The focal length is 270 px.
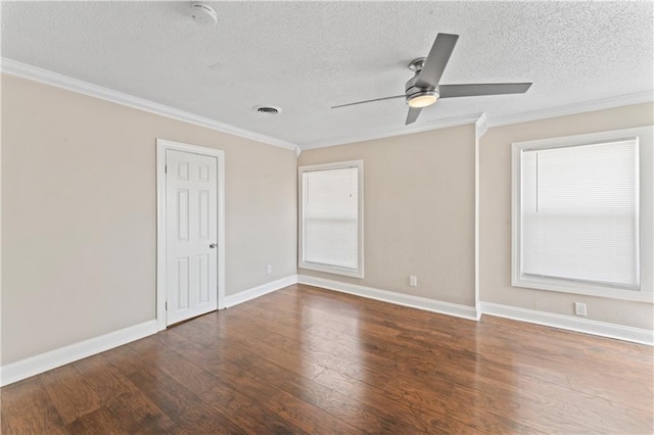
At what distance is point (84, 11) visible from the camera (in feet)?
5.15

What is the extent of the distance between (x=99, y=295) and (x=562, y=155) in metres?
5.13

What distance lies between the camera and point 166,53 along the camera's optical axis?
6.53ft

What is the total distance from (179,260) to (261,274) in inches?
51.9

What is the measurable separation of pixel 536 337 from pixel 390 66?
3109 mm

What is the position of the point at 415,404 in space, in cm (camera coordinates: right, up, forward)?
(62, -132, 192)

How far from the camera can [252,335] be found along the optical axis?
9.77ft

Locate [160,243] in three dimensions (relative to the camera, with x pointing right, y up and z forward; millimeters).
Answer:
(-1887, -296, 3090)

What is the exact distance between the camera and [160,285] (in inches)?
121

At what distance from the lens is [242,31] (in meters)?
1.74

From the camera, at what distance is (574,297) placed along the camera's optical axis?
10.1ft

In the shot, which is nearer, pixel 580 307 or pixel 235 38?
pixel 235 38

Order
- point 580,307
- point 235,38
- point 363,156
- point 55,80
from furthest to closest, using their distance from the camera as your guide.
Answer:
point 363,156 > point 580,307 > point 55,80 > point 235,38

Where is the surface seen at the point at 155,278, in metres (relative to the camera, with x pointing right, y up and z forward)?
(-1.92, -0.68, 3.05)

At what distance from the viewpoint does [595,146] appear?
2945mm

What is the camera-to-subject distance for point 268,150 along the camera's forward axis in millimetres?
4422

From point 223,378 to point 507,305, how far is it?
335 centimetres

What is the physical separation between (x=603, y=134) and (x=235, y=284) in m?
4.77

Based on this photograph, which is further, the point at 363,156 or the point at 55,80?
the point at 363,156

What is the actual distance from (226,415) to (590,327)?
3.75 metres

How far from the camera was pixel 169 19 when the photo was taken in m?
1.63

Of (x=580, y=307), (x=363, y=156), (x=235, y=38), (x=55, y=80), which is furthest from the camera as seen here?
(x=363, y=156)

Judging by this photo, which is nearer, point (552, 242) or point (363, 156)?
point (552, 242)
